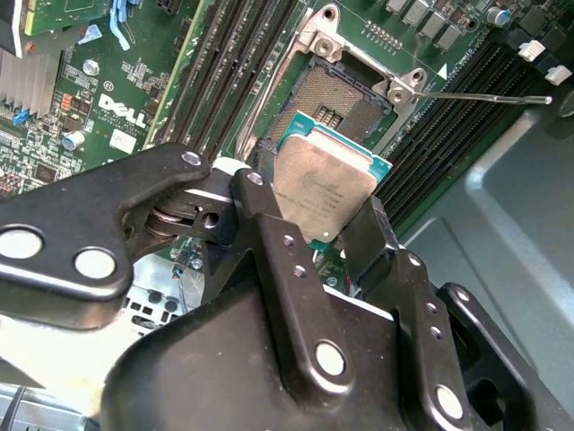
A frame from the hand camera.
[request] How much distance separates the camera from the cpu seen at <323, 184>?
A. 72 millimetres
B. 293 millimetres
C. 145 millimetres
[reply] C
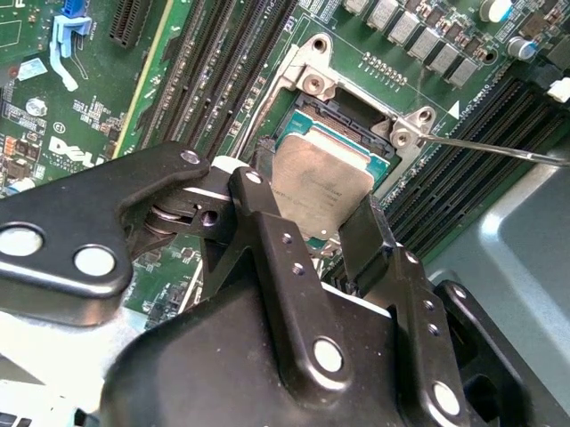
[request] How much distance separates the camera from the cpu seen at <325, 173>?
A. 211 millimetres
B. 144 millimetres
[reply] B
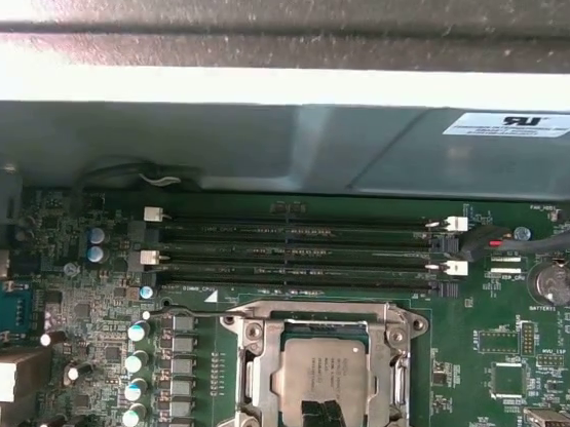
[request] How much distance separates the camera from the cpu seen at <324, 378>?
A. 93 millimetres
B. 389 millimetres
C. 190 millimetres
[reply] C
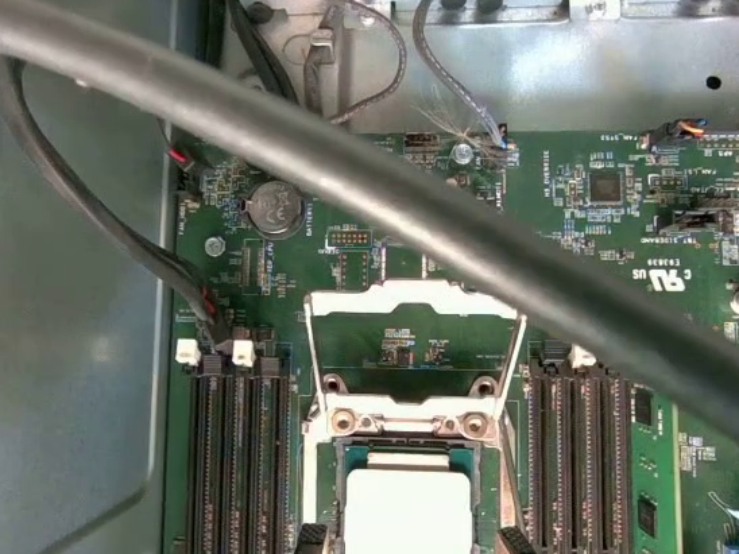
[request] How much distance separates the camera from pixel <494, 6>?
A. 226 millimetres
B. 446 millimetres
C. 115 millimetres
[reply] A
